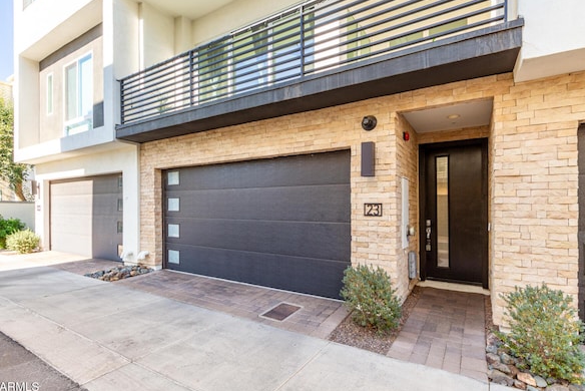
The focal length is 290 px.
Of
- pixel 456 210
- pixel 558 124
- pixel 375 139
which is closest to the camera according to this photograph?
pixel 558 124

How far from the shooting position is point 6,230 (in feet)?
35.1

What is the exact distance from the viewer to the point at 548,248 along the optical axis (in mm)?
3332

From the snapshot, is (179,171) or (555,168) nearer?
(555,168)

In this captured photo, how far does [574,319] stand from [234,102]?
514cm

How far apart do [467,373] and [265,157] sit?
4168mm

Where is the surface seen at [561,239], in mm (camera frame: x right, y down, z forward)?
(2960, 479, 3269)

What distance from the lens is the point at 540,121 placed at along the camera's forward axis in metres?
3.34

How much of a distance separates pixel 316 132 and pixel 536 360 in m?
3.73

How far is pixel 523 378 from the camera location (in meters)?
2.66

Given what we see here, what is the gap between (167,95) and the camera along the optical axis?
7204 mm

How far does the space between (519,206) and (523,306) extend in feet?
3.92

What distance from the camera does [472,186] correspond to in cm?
538

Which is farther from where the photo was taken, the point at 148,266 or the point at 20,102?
the point at 20,102

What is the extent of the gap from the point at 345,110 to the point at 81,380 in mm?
4477

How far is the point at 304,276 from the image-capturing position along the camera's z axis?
201 inches

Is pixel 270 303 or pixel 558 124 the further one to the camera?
pixel 270 303

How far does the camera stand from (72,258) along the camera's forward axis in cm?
860

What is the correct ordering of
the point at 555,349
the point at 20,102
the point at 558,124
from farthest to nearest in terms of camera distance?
the point at 20,102 > the point at 558,124 > the point at 555,349

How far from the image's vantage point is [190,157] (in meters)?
6.38

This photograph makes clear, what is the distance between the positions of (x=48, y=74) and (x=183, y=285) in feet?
28.6

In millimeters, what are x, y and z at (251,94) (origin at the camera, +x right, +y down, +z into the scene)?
(-656, -1623, 4683)

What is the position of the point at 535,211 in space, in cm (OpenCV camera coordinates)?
(278, 18, 339)
